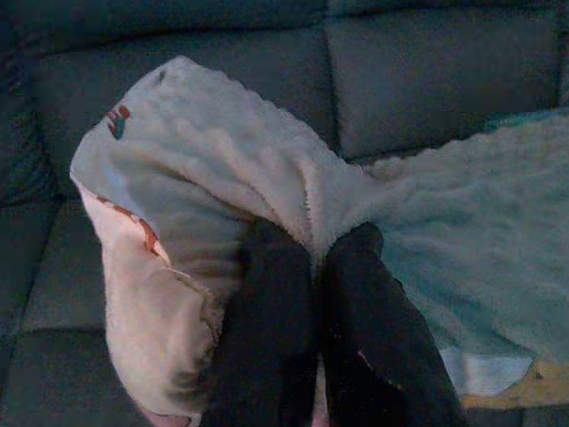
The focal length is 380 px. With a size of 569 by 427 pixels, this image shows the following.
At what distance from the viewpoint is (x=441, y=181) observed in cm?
12.4

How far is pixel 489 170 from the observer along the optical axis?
139mm

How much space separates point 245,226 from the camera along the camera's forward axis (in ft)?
0.33

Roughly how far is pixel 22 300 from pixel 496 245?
0.57m

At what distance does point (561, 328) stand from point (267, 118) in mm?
111

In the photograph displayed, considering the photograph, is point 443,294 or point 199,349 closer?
point 199,349

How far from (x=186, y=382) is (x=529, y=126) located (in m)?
0.17

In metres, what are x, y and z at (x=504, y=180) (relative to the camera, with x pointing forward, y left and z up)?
(0.132, -0.076, 0.012)

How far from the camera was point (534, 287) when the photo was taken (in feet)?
0.33

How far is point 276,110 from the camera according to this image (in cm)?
15.8

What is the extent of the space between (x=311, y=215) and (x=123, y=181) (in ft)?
0.18

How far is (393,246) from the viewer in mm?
105

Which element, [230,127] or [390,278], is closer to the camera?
[390,278]

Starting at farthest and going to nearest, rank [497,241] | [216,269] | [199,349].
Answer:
[497,241]
[216,269]
[199,349]

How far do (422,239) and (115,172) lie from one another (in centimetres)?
9.1

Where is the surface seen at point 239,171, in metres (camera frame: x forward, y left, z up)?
(0.108, 0.013, 0.012)

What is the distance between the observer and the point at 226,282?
8.5 cm

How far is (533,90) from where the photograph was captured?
874 millimetres

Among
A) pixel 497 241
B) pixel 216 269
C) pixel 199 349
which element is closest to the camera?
pixel 199 349

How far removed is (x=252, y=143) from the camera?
11.9 cm

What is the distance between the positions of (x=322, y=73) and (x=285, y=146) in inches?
26.72

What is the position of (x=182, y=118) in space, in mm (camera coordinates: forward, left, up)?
(133, 35, 33)

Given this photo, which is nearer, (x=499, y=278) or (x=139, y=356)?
(x=139, y=356)
